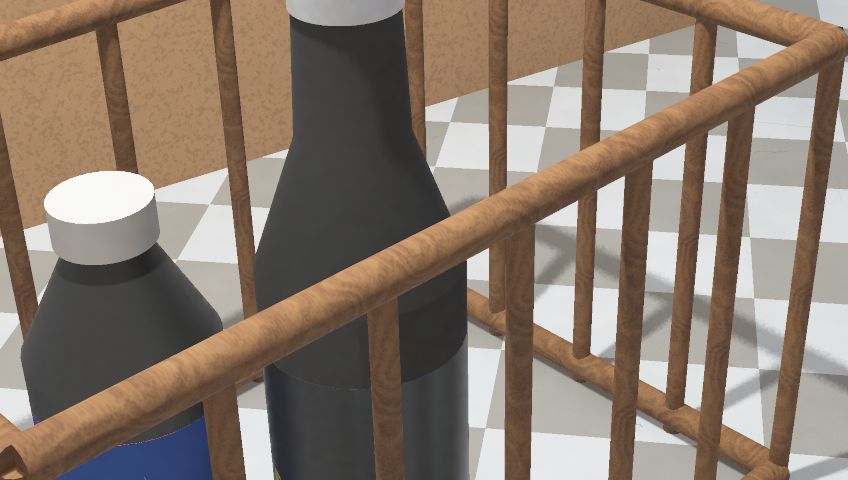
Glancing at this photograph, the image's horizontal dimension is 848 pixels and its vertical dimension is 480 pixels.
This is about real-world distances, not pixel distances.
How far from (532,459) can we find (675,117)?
19.6cm

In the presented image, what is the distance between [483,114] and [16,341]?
0.299 metres

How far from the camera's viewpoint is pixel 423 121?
59.0 centimetres

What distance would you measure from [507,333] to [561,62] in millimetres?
500

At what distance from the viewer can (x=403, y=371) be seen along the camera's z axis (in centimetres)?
38.2

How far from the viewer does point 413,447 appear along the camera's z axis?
39.7cm

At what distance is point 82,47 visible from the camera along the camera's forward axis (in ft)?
2.189

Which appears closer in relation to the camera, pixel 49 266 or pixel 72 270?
pixel 72 270

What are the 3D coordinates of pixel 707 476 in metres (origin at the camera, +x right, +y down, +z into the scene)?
(0.094, 0.079, 0.469)

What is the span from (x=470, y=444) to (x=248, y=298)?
105 mm

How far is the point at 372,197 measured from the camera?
365 millimetres

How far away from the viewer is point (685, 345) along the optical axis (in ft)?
1.714

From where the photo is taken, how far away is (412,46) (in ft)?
1.874

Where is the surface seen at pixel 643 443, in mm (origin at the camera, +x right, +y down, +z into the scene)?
(84, 78, 539)

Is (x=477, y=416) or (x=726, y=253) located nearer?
(x=726, y=253)

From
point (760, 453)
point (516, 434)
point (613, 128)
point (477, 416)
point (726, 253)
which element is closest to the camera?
point (516, 434)

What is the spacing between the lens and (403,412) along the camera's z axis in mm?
389
